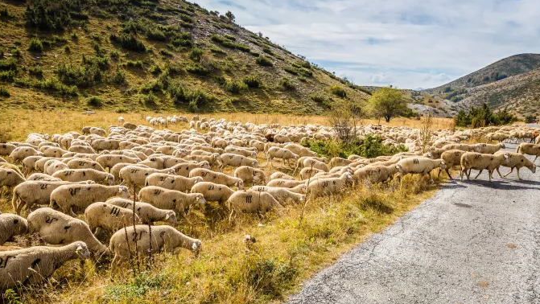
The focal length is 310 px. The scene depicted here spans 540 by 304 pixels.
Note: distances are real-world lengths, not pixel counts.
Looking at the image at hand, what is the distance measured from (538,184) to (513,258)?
365 inches

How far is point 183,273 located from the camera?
18.7ft

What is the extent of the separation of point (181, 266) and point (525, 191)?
13302mm

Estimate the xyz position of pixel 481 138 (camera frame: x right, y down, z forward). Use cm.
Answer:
(2003, -127, 2691)

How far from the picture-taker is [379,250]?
22.1 ft

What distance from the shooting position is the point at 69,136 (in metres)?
21.5

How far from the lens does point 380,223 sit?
328 inches

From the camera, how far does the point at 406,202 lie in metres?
10.3

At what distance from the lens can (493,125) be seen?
136ft

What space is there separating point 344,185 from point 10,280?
9324 millimetres

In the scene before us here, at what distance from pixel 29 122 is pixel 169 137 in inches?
590

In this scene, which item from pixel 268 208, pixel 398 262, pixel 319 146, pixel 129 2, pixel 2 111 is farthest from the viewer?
pixel 129 2

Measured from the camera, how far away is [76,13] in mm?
67111

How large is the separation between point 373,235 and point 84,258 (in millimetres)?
6659

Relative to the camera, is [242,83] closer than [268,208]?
No

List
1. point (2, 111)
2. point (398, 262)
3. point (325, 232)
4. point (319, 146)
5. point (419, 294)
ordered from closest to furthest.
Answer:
1. point (419, 294)
2. point (398, 262)
3. point (325, 232)
4. point (319, 146)
5. point (2, 111)

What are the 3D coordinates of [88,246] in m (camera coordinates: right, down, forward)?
(-4.09, 2.19, 7.67)

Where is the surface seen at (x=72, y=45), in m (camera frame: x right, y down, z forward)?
(-32.85, -18.02, 57.91)

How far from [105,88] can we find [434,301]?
53.7 metres

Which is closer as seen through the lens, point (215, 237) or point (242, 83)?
point (215, 237)

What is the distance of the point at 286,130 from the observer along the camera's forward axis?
28482 mm

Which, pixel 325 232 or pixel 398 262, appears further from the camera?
pixel 325 232

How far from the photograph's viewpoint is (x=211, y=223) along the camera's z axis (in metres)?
10.2
